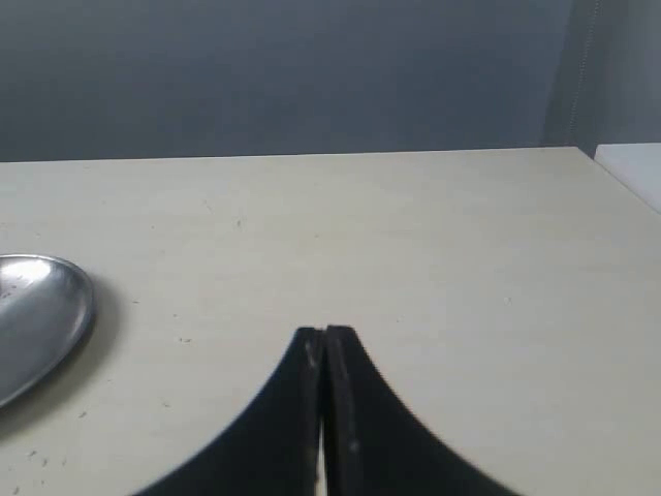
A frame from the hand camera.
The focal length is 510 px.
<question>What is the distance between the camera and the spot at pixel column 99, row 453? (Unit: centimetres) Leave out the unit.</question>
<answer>30.7</answer>
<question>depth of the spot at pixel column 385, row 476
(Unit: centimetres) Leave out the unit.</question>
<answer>6.3</answer>
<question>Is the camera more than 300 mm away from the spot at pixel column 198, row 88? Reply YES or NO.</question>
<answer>YES</answer>
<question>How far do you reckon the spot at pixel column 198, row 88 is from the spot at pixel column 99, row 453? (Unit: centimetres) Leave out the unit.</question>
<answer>64.2</answer>
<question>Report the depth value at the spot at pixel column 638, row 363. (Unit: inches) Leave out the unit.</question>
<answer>14.3</answer>
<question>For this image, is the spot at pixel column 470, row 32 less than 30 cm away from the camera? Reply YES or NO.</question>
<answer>NO</answer>
